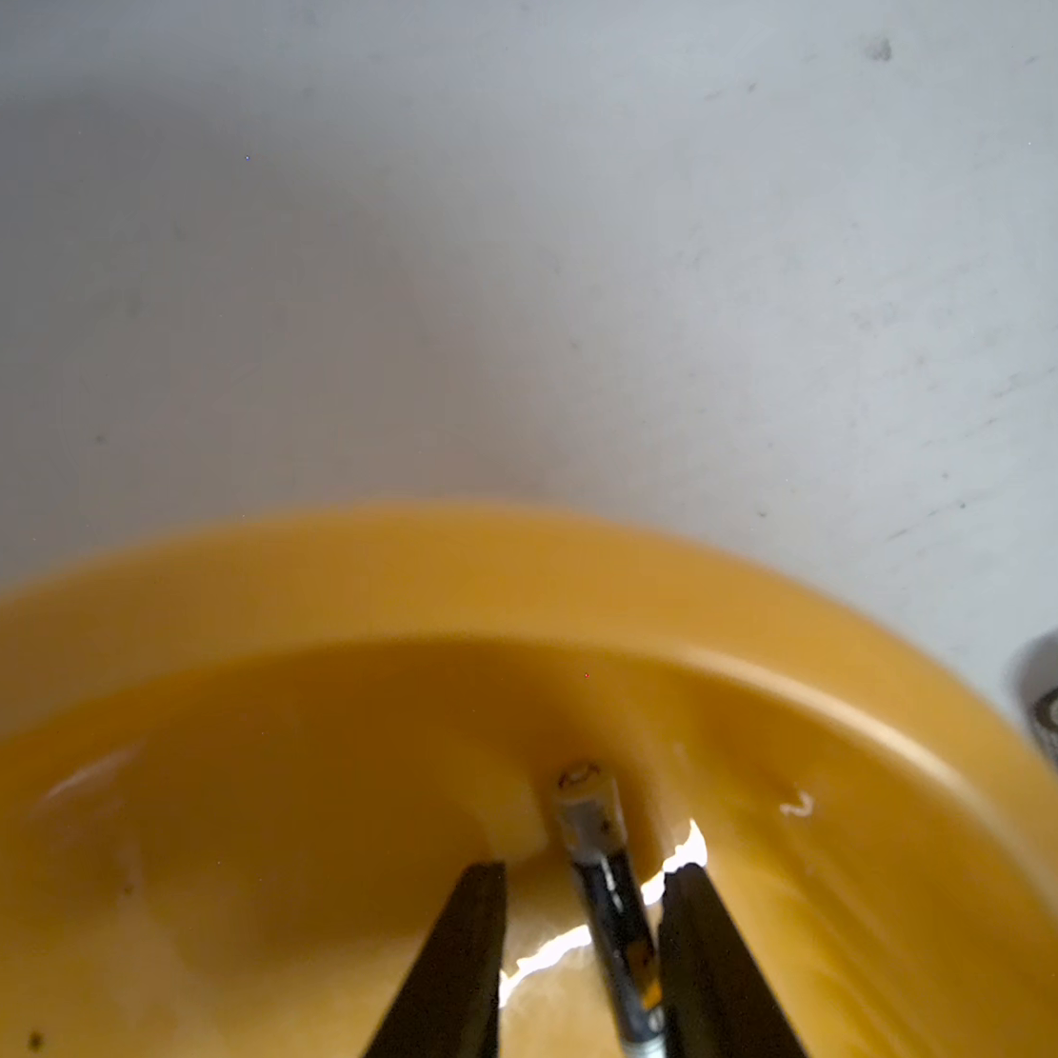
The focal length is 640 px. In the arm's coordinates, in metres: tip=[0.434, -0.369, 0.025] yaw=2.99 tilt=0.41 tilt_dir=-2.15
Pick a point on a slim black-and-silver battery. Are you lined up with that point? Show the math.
Slim black-and-silver battery: at (588, 797)
Spot straight below the gripper: (590, 889)
Error right in the image ≈ -0.001 m
Error up in the image ≈ 0.014 m
Image right, in the arm's axes = (cos(yaw), sin(yaw)) = (cos(2.99), sin(2.99)) = (-0.989, 0.151)
Image up, in the arm's axes = (-sin(yaw), cos(yaw)) = (-0.151, -0.989)
Move = error right × image right + error up × image up = -0.001 × (-0.989, 0.151) + 0.014 × (-0.151, -0.989) = (-0.001, -0.014) m
New position = tip + move = (0.434, -0.369) + (-0.001, -0.014) = (0.433, -0.383) m
Distance to move = √((-0.001)² + (-0.014)²) = 0.014 m
Lined up (within 0.02 m)? 0.014 < 0.02, so yes
